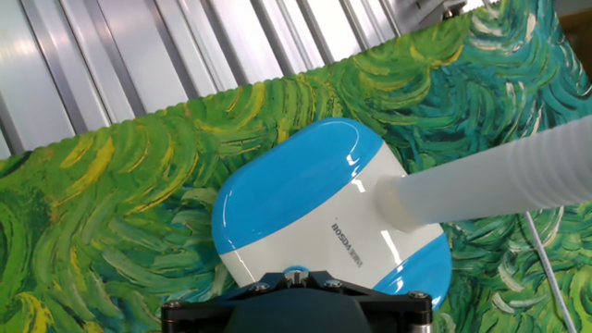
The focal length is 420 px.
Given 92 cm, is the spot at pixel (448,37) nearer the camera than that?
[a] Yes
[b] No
a
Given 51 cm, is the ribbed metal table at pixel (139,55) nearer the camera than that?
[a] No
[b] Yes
b
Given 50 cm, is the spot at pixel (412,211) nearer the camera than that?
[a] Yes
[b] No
a
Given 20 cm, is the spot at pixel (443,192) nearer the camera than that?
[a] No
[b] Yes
a
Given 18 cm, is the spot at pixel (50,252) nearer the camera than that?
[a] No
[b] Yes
a
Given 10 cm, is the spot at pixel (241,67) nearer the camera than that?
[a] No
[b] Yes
a
